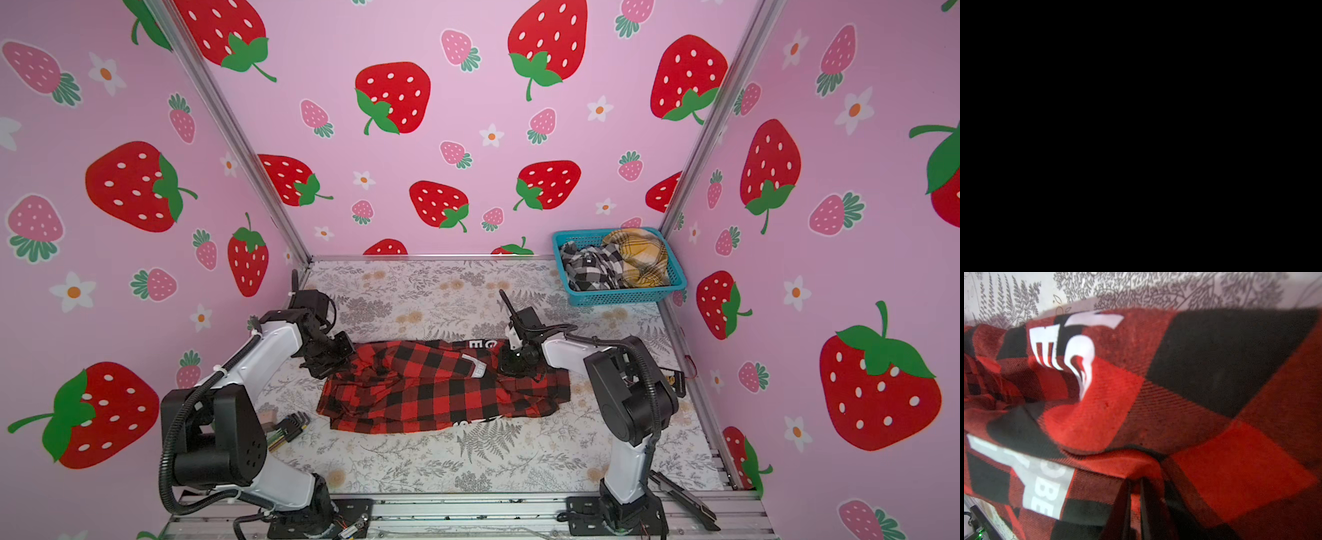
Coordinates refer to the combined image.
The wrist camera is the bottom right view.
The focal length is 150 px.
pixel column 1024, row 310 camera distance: 4.7 inches
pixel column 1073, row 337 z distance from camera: 3.1 inches
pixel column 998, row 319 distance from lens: 5.6 inches
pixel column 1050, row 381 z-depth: 4.5 inches
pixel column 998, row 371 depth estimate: 4.7 inches
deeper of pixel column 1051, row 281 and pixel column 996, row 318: Pixel column 996, row 318
